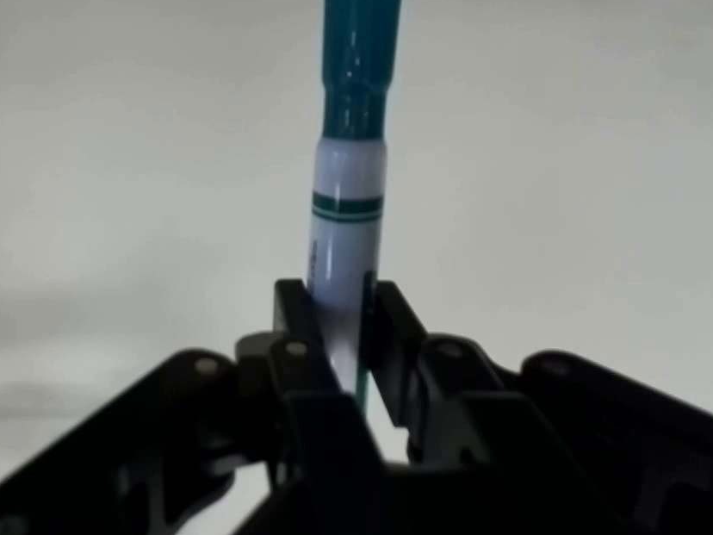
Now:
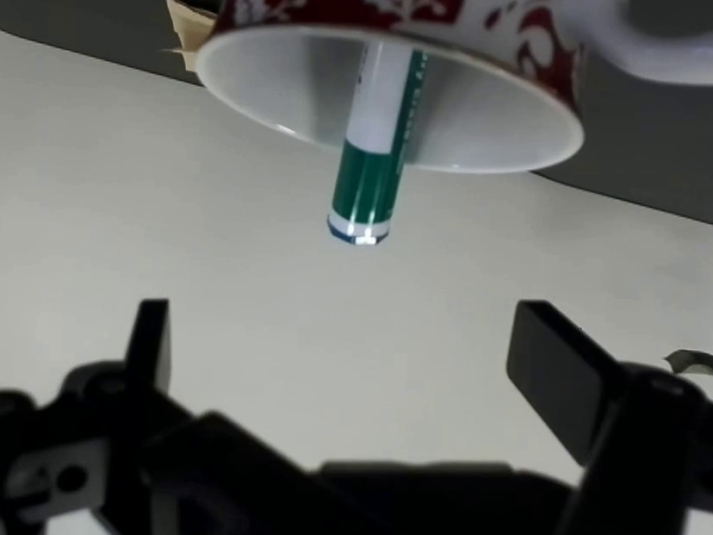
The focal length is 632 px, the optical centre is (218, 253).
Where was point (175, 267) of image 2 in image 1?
[192, 109]
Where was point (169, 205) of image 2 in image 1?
[173, 43]
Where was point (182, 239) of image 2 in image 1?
[195, 78]
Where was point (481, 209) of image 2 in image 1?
out of view
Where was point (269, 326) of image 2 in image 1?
[302, 153]
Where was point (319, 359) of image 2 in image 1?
hidden
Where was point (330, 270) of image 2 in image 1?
hidden
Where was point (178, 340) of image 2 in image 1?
[210, 185]
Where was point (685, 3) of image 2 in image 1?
out of view
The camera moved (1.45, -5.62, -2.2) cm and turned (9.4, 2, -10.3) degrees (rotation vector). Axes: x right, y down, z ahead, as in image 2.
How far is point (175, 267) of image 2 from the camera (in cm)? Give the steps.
In image 1: (192, 109)
Lens distortion: small
Corrected for the turn = (192, 109) rotated by (-9.4, -2, 10.3) degrees = (187, 210)
Parallax in y = 210 − 267 = -57 px
Pixels from centre = 210 − 253 = -43 px
Depth = (focal length × move down − pixels from centre × move ahead) / parallax = (632 × (-5.62) − (-43) × (-2.2)) / (-57) = (-3551.84 − 94.6) / (-57) = -3646.44 / (-57) = 64.0 cm
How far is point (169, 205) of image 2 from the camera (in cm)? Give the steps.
In image 1: (173, 43)
Lens distortion: small
Corrected for the turn = (173, 43) rotated by (-9.4, -2, 10.3) degrees = (181, 146)
Parallax in y = 146 − 205 = -59 px
Pixels from centre = 146 − 253 = -107 px
Depth = (focal length × move down − pixels from centre × move ahead) / parallax = (632 × (-5.62) − (-107) × (-2.2)) / (-59) = (-3551.84 − 235.4) / (-59) = -3787.24 / (-59) = 64.2 cm
